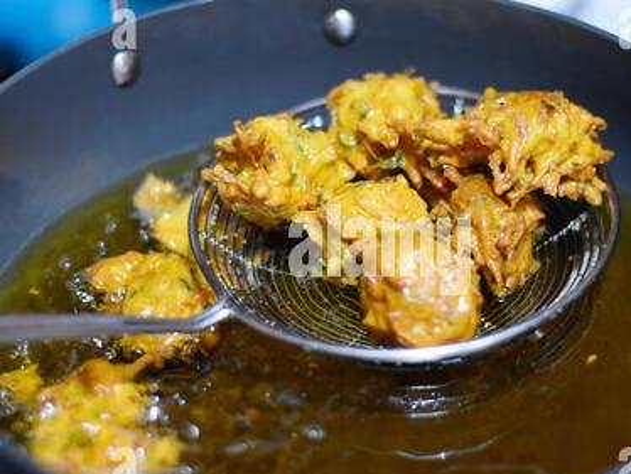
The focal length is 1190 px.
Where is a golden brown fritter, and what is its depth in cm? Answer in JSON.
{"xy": [520, 145], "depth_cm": 37.5}
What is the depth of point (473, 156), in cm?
39.0
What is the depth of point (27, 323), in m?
0.326
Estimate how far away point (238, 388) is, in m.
0.368
